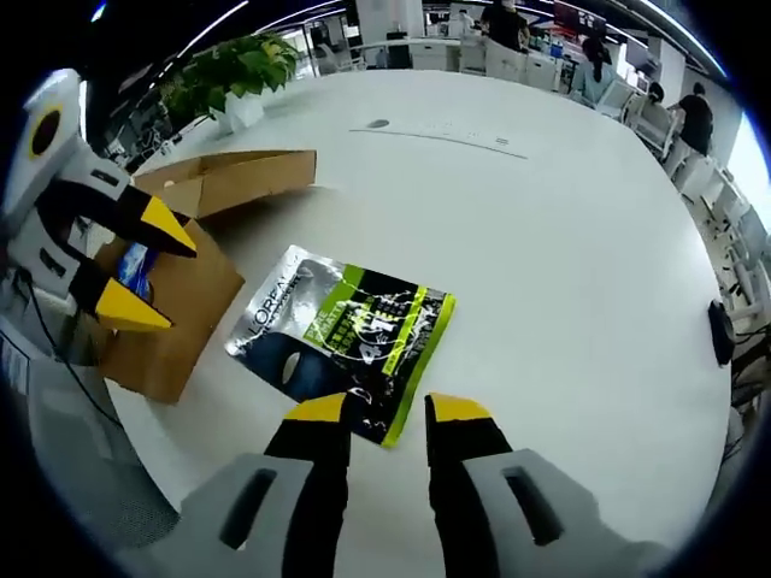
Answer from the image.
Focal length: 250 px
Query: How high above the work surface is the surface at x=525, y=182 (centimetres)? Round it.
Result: It's 0 centimeters up.
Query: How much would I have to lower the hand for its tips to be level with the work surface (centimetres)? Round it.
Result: The drop is 4 centimeters.
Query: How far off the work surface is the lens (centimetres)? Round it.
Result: The camera is at 17 centimeters.
